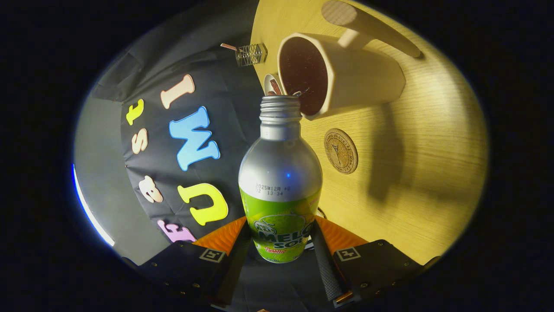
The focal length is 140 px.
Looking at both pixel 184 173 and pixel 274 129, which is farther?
pixel 184 173

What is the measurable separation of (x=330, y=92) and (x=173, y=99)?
0.955 meters

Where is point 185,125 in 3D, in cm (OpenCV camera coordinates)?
(-53.8, -23.5, 65.0)

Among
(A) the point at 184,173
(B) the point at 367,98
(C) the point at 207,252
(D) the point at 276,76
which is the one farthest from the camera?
(A) the point at 184,173

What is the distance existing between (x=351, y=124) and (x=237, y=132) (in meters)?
0.602

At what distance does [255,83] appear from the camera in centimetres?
66.0

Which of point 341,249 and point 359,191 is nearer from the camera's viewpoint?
point 341,249

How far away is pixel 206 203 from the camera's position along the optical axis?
72.0 cm

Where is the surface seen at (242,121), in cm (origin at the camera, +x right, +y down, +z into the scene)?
(-19.8, -23.7, 68.9)

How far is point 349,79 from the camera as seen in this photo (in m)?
0.073

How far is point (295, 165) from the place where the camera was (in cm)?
8.7

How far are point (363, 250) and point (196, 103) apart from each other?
899 millimetres

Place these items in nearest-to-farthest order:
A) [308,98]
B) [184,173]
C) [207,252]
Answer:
[207,252] → [308,98] → [184,173]

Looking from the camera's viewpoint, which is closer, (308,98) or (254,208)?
(254,208)

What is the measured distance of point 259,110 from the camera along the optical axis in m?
0.689

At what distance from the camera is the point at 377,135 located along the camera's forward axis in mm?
165

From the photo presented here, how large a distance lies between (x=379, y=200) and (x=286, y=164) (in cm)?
22.0

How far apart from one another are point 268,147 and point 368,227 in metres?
0.315

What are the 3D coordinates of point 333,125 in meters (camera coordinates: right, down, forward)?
(0.102, -0.080, 0.256)

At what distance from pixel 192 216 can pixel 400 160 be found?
1023mm

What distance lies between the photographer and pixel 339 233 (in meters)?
0.098

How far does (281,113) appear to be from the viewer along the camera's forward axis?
0.084m

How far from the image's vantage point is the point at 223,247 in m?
0.080
